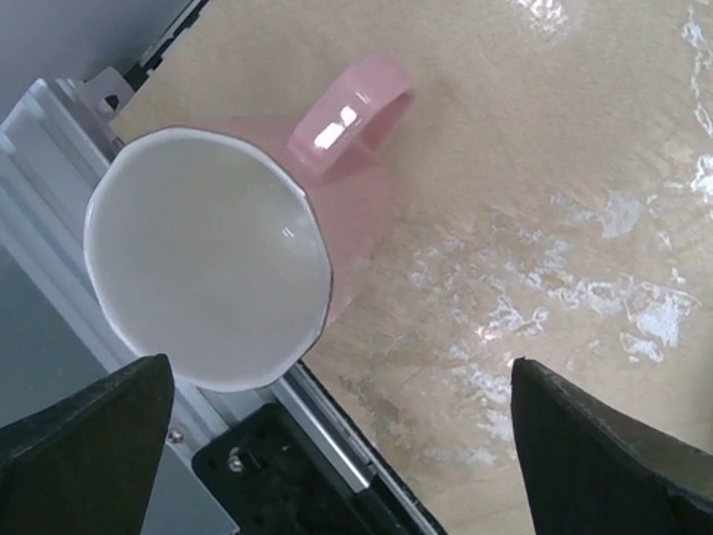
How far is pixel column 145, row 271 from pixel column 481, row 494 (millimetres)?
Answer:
206 millimetres
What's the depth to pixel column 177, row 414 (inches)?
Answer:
13.9 inches
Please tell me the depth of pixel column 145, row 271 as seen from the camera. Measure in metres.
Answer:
0.201 metres
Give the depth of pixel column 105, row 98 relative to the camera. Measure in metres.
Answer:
0.324 metres
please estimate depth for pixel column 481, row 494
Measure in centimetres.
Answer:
31.5 centimetres
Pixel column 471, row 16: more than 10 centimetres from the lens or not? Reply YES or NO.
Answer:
YES
